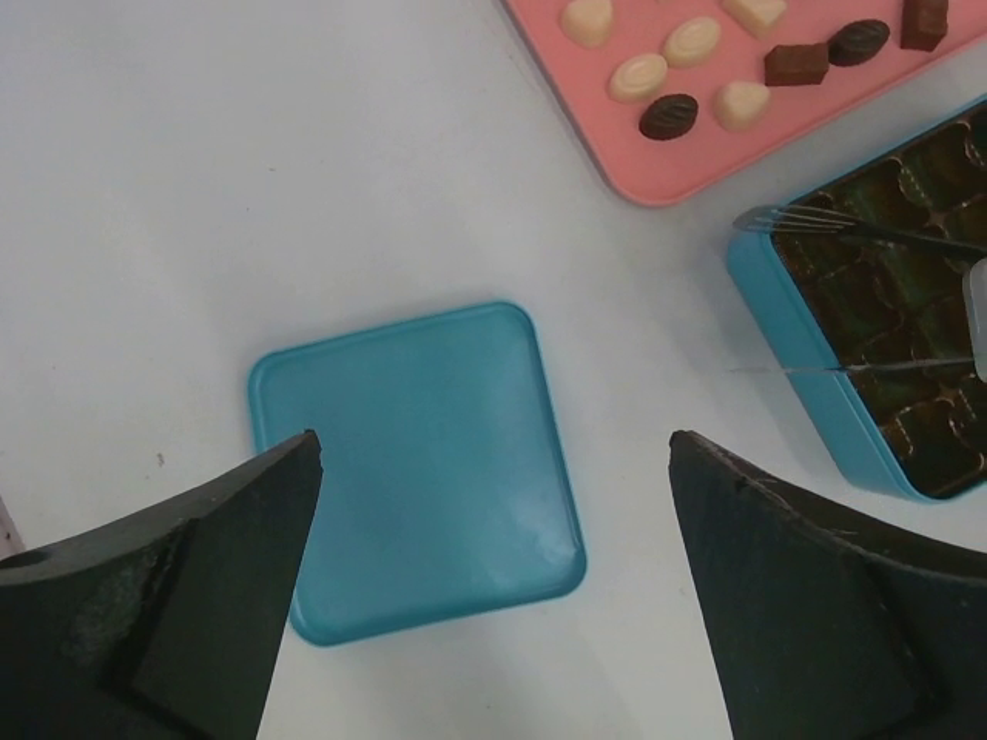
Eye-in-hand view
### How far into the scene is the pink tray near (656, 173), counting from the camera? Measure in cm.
38.3

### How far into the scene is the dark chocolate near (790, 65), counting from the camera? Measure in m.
0.373

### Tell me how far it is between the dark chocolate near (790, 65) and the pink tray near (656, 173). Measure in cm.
10.5

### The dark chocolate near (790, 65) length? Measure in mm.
38

